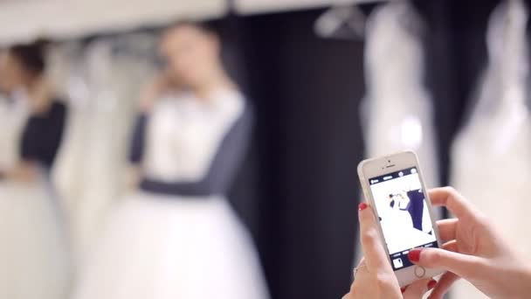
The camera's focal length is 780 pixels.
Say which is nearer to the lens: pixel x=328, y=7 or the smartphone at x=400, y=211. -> The smartphone at x=400, y=211, it seems.
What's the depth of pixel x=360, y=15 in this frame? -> About 109.4 centimeters from the camera.
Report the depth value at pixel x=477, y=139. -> Somewhere near 101.1 centimeters.
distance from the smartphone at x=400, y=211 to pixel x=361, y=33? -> It comes to 41.4 centimeters.
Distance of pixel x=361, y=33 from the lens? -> The depth is 109.0 centimeters.
